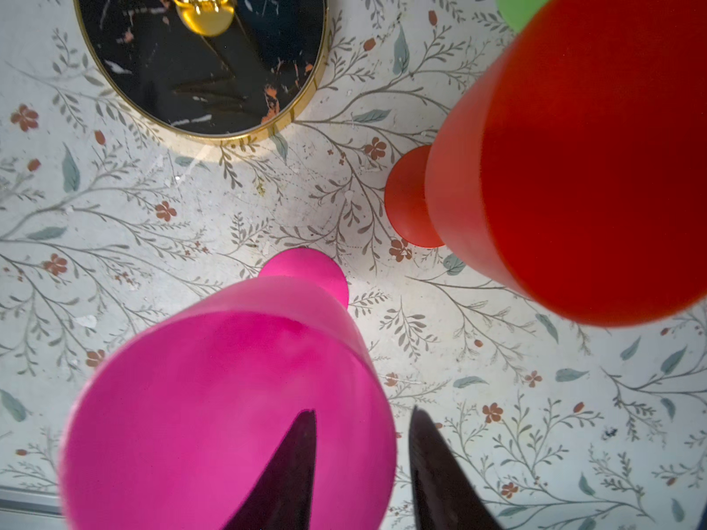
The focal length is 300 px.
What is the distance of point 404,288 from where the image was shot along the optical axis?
0.244m

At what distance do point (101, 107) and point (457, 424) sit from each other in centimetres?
36.4

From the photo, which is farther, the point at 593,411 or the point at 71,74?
the point at 593,411

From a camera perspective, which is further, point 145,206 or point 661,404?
point 661,404

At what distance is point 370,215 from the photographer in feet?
0.769

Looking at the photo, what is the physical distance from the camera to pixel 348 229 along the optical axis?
0.236m

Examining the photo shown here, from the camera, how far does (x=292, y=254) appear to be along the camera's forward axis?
9.29 inches

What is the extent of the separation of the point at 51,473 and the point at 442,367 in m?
0.333

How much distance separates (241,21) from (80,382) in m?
0.279

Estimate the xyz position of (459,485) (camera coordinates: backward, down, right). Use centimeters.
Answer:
(-6.4, 4.4, 2.3)

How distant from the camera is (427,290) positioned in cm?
24.6

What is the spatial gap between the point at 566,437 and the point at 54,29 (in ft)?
1.659

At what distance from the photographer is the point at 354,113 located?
0.222 m

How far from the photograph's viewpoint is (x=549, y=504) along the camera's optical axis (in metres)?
0.283

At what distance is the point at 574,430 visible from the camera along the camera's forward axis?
27.1 cm

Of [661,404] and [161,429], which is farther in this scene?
[661,404]

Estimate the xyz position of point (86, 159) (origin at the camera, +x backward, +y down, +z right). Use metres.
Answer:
(-0.220, -0.071, -0.191)
